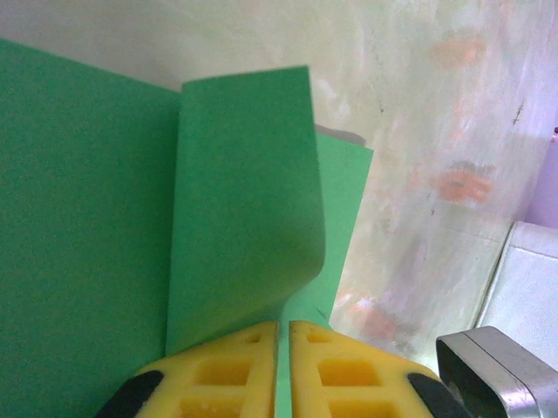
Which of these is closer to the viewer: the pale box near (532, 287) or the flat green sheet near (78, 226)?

The flat green sheet

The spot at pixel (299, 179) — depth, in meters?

Roughly 0.066 m

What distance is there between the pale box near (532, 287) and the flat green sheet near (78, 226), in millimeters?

Roughly 513 mm

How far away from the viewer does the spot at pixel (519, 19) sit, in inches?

Roughly 8.3 in

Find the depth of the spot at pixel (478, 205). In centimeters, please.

Roughly 26.5 cm

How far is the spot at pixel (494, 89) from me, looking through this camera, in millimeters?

Roughly 211 mm

